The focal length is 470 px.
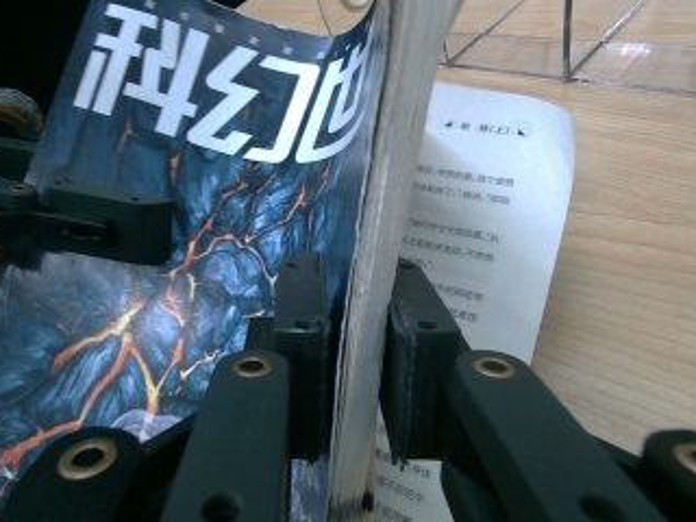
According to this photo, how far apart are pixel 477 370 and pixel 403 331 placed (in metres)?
0.01

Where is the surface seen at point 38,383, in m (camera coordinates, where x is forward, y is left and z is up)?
(0.156, 0.109, -0.043)

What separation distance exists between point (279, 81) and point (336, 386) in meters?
0.13

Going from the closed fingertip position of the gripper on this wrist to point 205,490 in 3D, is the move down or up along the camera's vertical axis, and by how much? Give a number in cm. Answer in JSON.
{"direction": "down", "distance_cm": 1.7}

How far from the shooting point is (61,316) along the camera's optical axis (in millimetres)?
162

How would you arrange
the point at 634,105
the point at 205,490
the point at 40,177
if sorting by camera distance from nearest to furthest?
the point at 205,490 < the point at 40,177 < the point at 634,105

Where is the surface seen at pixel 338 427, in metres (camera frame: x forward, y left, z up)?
(0.082, 0.002, -0.029)

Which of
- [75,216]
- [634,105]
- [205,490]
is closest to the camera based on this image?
[205,490]

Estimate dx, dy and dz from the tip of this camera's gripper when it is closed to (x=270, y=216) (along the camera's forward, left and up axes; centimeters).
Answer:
(4.4, 2.5, 2.1)

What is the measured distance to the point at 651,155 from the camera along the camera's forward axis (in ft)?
0.73

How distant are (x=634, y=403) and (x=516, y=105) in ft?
0.34

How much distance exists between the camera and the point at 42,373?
15.7cm

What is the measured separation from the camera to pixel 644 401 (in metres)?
0.16

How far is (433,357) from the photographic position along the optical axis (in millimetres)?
76

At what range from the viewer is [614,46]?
28.4 centimetres

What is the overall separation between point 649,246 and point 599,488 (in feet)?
0.56

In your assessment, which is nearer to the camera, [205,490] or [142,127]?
[205,490]

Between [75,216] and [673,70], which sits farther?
[673,70]

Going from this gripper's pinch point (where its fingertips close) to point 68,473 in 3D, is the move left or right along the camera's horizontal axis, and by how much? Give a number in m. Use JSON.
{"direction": "left", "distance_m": 0.031}

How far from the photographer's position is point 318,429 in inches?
3.01

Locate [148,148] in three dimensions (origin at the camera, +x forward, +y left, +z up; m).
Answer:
(0.168, 0.073, 0.041)

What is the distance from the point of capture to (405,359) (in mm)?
76

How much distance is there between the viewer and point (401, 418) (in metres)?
0.08

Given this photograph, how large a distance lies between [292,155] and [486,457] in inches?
4.91

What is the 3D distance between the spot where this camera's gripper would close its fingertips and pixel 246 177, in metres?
0.07

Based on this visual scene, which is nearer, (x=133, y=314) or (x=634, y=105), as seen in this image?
(x=133, y=314)

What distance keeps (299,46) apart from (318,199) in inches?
2.60
